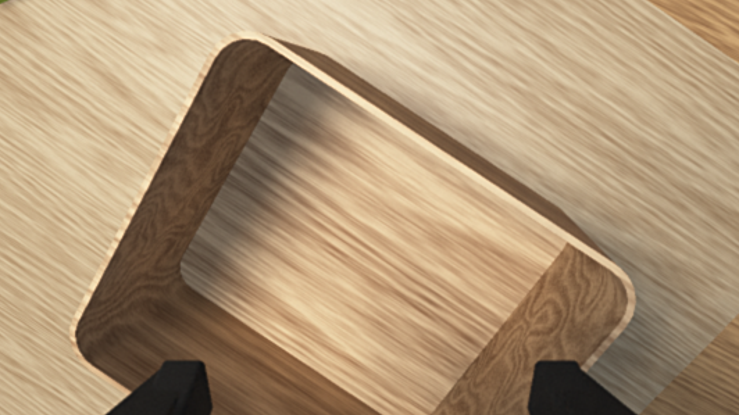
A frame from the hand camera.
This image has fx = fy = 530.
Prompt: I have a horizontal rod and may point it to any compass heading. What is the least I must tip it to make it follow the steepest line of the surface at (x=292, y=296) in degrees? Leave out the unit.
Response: 0

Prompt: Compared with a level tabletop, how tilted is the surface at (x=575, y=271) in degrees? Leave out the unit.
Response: 90

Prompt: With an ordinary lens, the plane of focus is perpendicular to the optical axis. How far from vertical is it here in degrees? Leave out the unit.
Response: 76

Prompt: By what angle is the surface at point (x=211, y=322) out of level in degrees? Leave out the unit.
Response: 90

